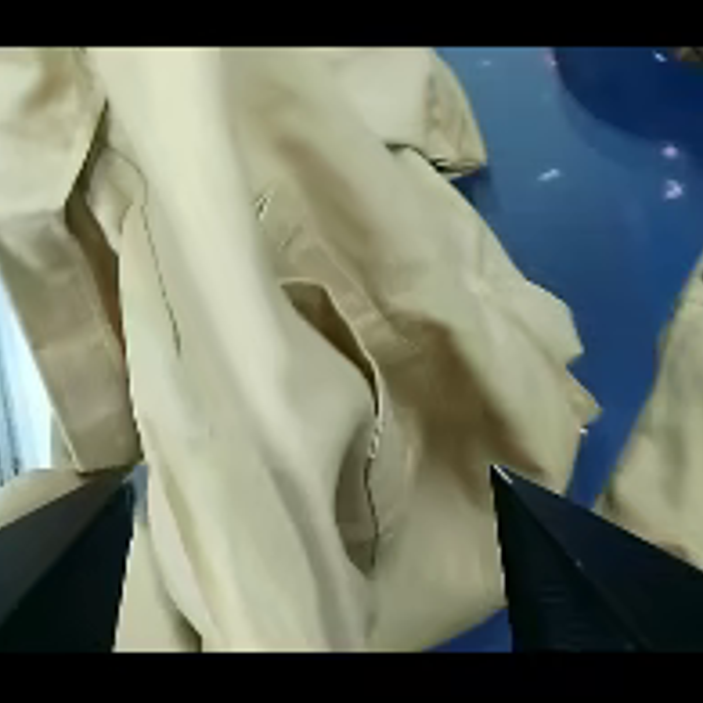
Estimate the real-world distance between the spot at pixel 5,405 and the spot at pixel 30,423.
3.2 centimetres.

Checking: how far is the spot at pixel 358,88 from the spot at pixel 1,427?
35.2 centimetres.

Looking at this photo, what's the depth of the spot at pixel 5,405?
58.8 centimetres.

